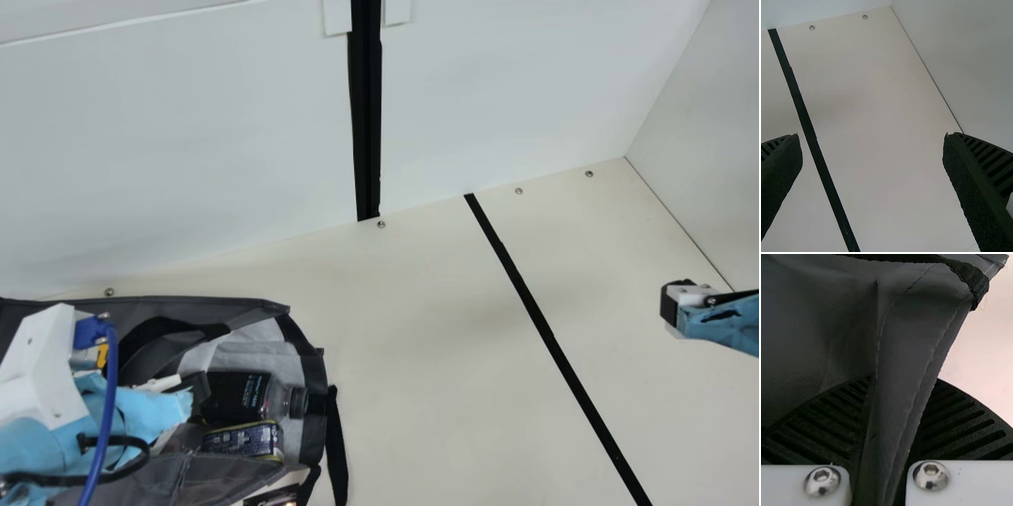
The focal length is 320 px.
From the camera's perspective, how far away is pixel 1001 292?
446mm

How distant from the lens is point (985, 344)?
1.387ft

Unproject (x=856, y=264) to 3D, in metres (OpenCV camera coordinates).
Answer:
(-0.030, -0.113, 0.303)

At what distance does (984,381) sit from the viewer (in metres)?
0.415

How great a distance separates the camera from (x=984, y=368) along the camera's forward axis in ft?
1.366

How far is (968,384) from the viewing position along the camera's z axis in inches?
15.89

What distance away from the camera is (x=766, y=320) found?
0.243m

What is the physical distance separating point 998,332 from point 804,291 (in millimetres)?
288

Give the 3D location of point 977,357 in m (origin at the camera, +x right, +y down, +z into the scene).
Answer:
(0.122, -0.030, 0.415)

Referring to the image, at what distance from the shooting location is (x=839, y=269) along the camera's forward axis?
10.51 inches

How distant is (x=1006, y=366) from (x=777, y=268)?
0.321 metres

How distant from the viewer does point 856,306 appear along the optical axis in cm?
26.7

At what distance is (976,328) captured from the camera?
0.420 meters

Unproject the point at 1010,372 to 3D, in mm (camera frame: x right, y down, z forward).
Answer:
(174, -10, 434)
